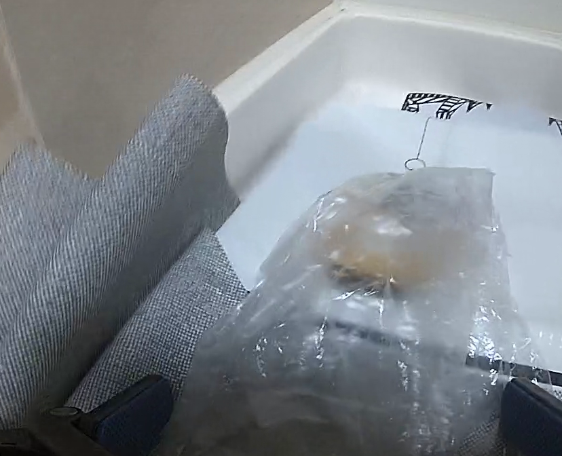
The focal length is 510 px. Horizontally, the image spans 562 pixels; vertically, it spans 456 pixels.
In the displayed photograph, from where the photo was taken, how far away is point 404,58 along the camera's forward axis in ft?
0.95

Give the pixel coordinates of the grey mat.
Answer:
[36,242]

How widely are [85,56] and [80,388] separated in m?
0.10

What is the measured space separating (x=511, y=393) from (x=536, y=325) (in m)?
0.05

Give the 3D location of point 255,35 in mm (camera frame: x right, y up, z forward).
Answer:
(-13, 89, 224)

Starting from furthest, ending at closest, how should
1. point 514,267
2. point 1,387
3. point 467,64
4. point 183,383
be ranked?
point 467,64, point 514,267, point 183,383, point 1,387

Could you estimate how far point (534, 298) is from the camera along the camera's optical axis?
0.554ft

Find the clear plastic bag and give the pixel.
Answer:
[369,296]

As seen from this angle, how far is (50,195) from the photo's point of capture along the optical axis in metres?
0.13

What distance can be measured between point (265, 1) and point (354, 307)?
0.521ft

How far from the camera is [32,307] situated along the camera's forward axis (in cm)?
11.8

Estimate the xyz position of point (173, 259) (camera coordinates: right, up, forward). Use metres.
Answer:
(-0.035, -0.010, 0.163)

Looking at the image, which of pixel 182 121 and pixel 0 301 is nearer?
pixel 0 301

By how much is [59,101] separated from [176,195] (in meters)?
0.05

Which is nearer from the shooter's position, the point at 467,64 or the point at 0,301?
the point at 0,301

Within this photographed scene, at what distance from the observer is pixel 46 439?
8.2 cm

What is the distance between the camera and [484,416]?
123 mm

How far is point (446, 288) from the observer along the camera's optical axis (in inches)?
5.75

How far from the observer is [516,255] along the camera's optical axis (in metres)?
0.19
